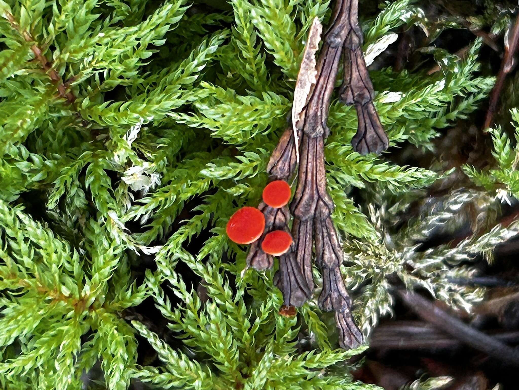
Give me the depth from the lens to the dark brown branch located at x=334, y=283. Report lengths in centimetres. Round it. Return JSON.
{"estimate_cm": 4}
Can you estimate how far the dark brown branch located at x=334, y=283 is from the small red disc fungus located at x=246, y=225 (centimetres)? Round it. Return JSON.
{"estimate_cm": 1}
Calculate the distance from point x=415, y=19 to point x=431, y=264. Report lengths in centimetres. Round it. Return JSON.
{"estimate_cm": 2}
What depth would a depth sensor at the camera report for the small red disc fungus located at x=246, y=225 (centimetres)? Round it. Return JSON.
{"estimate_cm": 4}
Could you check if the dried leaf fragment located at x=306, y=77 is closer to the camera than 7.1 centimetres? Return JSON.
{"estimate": true}
